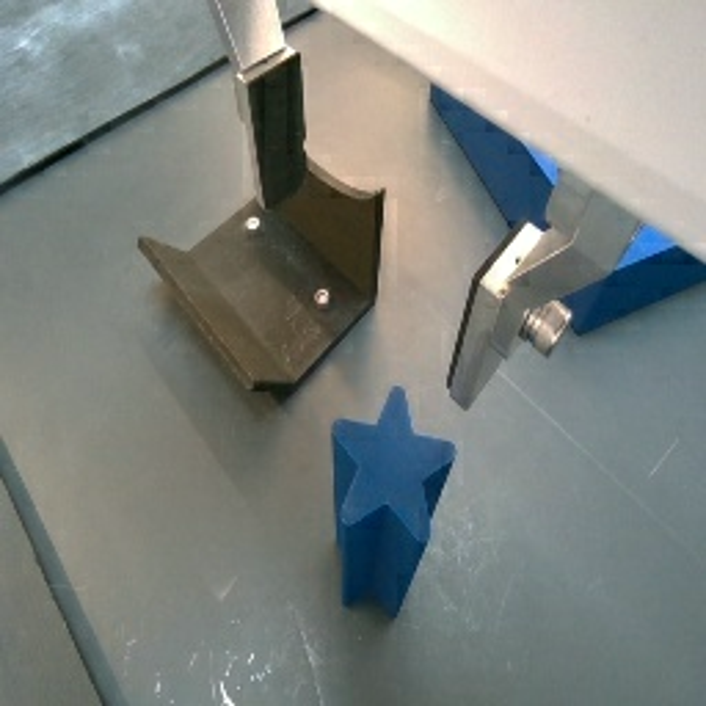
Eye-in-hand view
How far off is the spot at (307, 326) from whoever took this picture (millimeters)? Use a full sentence.
=> The camera sees the spot at (307, 326) at a depth of 285 mm.
For this image, determine the depth of the spot at (133, 103). (in millimeters) Use a full sentence.
=> The camera is separated from the spot at (133, 103) by 394 mm.
What depth would a depth sensor at the camera report for the spot at (257, 92) (millimeters)? Use a full sentence.
=> Looking through the camera, the spot at (257, 92) is about 134 mm away.
distance from camera to the spot at (495, 666) (millimeters)? Use a full sentence.
=> From the look of it, the spot at (495, 666) is 207 mm from the camera.
farther from camera: the spot at (387, 439) than the spot at (296, 608)? Write 1 for yes and 0 for no.
=> 0
Please report the distance between the lens and the spot at (186, 172). (in millimeters) Use a full sentence.
=> The spot at (186, 172) is at a depth of 363 mm.
What is the Euclidean distance between the spot at (186, 172) and the spot at (296, 608) (millimeters)? Use a full sentence.
=> Between the spot at (186, 172) and the spot at (296, 608), the distance is 280 mm.
